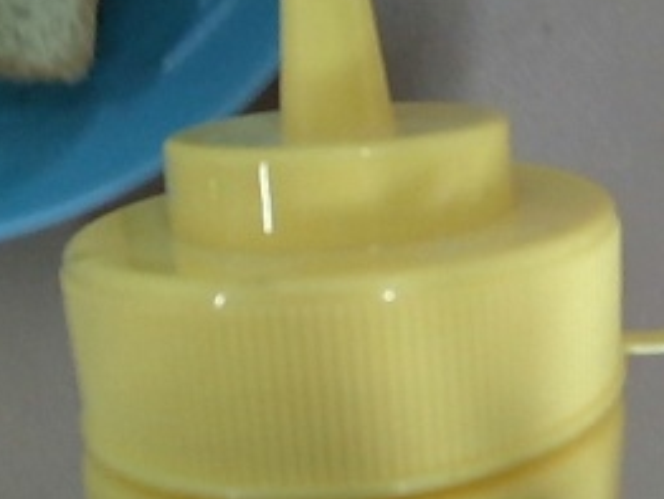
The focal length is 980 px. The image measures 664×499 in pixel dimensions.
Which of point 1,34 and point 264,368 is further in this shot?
point 1,34

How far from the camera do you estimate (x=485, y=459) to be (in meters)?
0.083

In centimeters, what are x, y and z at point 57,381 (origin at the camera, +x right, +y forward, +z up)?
(-6.3, 24.0, -3.1)

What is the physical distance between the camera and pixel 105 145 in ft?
0.655

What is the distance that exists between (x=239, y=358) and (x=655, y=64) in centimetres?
17.5

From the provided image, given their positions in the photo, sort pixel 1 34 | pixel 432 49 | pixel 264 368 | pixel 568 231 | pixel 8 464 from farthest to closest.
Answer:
pixel 8 464, pixel 432 49, pixel 1 34, pixel 568 231, pixel 264 368

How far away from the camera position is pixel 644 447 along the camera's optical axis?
26.6 centimetres

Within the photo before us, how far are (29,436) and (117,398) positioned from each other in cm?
17.0

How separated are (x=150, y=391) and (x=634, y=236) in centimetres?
18.2

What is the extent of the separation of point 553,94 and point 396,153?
150 mm

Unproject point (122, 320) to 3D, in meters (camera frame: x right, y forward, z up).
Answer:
(-0.017, 0.082, -0.006)

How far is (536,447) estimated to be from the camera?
9.1 cm

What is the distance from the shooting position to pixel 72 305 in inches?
3.58

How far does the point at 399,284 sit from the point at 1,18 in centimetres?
13.8

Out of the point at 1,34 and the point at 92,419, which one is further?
the point at 1,34

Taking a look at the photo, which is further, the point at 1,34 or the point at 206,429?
the point at 1,34

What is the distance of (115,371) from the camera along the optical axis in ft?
0.279

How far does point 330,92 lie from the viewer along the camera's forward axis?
0.108 meters

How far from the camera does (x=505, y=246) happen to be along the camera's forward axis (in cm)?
9.2

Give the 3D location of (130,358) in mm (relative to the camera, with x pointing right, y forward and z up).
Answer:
(-16, 83, -9)

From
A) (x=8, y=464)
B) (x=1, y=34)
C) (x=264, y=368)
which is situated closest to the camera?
(x=264, y=368)

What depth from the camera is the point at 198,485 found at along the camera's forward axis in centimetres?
8.3
